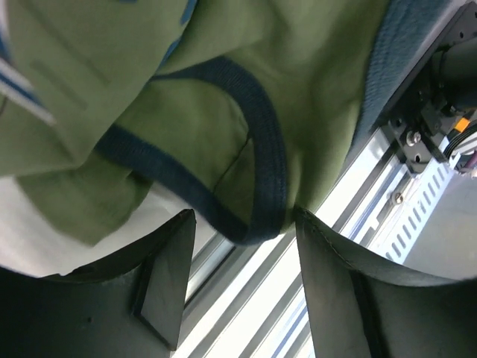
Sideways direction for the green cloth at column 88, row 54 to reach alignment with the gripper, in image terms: right.
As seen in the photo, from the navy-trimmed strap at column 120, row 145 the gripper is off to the right.
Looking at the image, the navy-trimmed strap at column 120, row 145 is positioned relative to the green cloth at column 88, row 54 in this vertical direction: down.
